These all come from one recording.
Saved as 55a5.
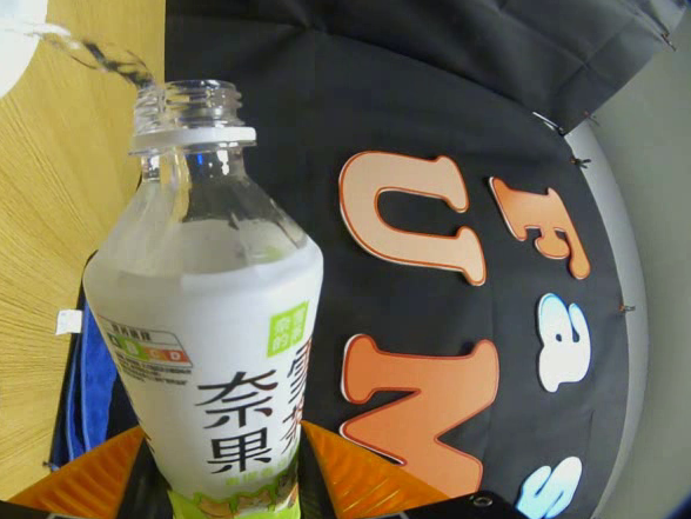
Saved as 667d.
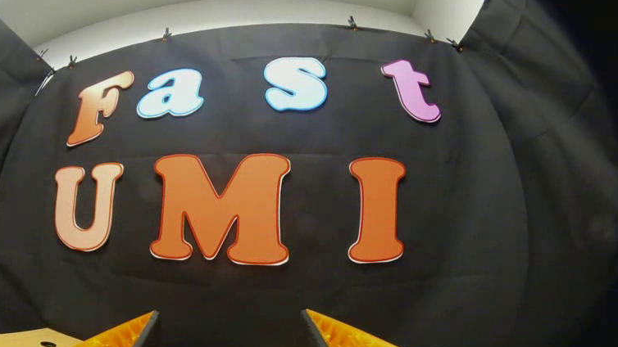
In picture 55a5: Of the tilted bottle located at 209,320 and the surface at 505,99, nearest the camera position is the tilted bottle located at 209,320.
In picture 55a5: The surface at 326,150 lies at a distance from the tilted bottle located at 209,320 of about 61.6 cm.
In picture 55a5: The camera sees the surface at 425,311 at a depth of 60.4 cm.
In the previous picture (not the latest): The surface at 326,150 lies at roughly 63.7 cm from the camera.
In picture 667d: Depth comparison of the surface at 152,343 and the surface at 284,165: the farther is the surface at 284,165.
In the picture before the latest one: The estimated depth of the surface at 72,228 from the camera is 30.3 cm.
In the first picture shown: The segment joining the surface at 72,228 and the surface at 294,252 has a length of 34.3 cm.
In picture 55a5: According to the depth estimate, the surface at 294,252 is 7.8 cm from the camera.
